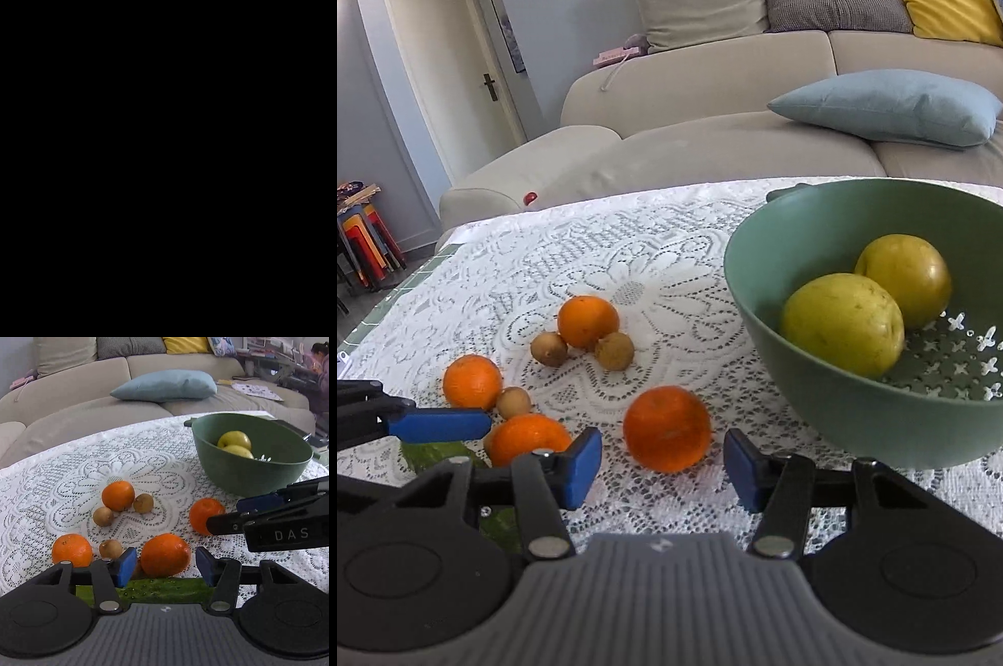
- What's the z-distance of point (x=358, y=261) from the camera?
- 204.3 centimetres
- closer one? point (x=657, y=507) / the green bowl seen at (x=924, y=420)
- The green bowl seen at (x=924, y=420)
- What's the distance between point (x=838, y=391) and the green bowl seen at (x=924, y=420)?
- 3.1 centimetres
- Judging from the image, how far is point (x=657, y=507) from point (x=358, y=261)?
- 296.0 centimetres
